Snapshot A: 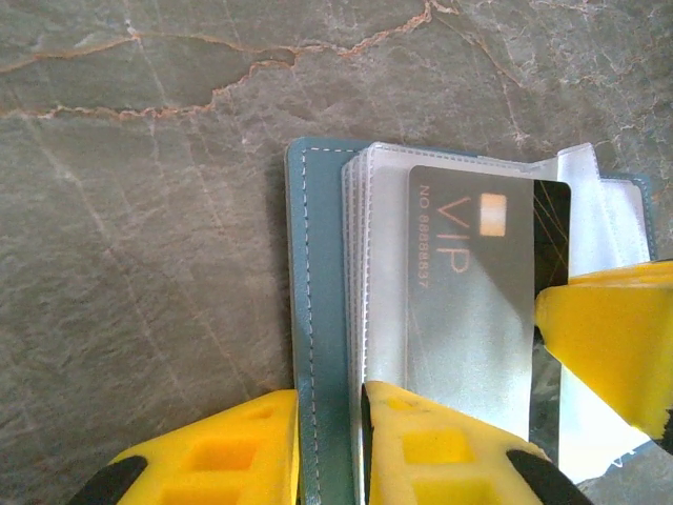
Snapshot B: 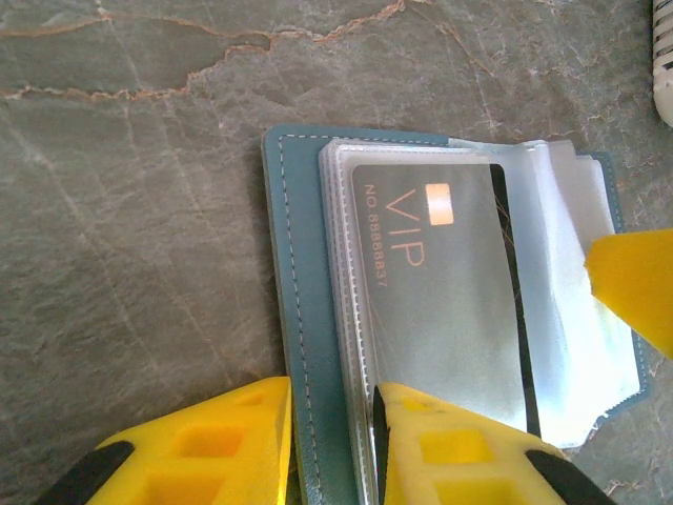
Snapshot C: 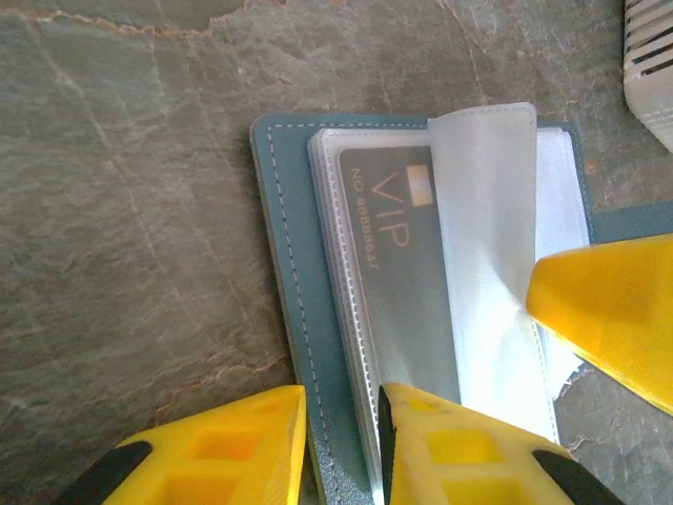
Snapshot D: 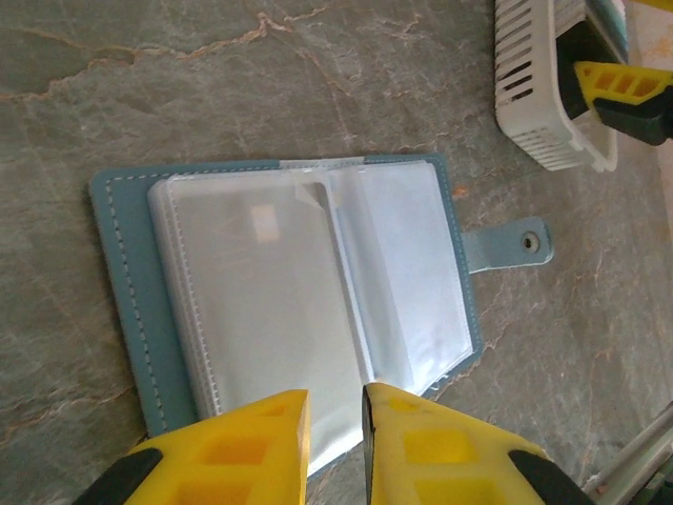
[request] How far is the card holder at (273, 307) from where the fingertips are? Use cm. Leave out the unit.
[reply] 3.9
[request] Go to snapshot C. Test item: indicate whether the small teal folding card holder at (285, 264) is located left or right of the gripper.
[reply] left
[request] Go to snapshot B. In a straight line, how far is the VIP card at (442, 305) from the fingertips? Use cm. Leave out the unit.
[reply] 3.7
